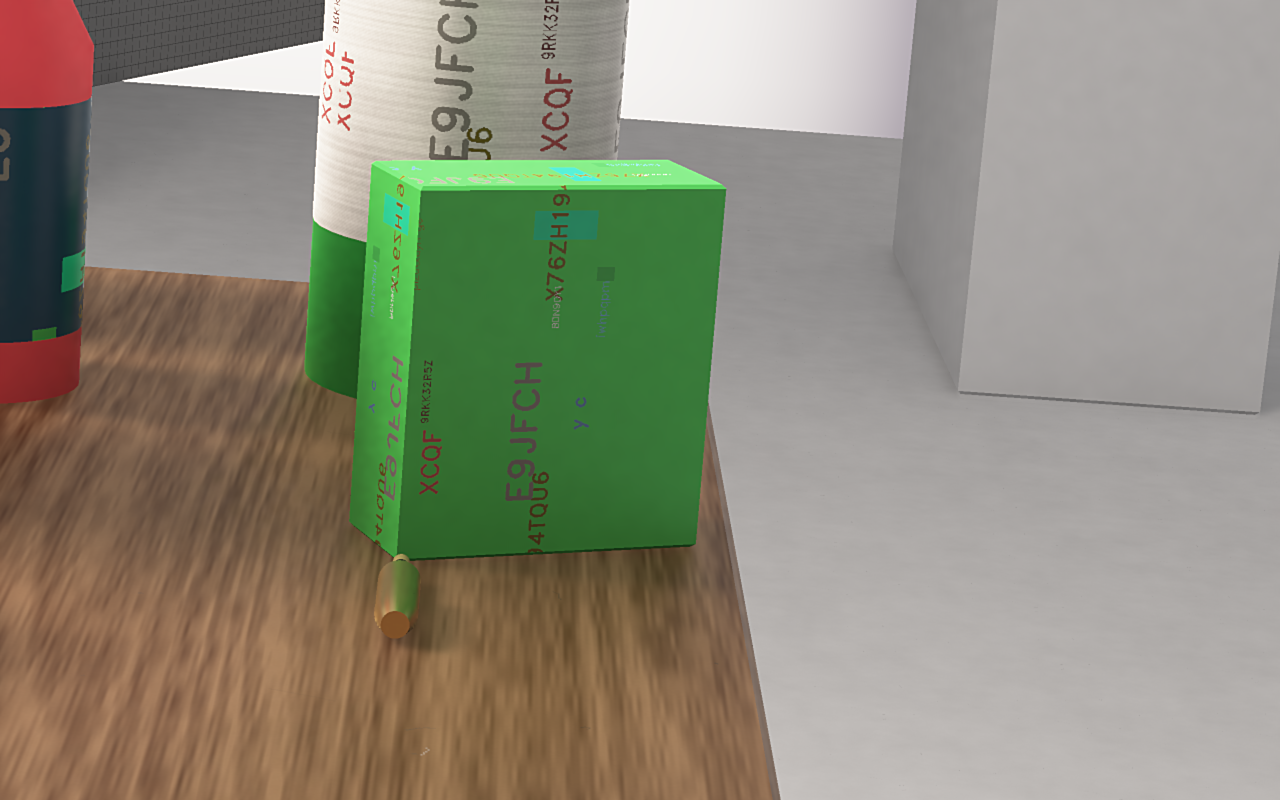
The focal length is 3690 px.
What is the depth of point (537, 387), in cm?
78.9
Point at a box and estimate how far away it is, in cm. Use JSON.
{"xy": [534, 356], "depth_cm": 78.7}
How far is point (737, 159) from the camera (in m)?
4.992
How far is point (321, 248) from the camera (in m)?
0.928
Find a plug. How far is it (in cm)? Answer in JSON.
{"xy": [397, 597], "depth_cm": 73.2}
